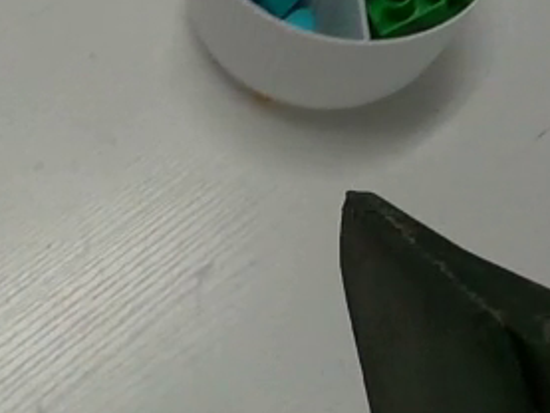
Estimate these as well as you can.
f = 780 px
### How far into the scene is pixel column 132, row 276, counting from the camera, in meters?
0.389

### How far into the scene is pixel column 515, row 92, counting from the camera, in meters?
0.456

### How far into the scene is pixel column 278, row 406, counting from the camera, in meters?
0.382

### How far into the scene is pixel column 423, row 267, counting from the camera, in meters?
0.109

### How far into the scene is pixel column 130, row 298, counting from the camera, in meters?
0.385

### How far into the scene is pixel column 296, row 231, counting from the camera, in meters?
0.410

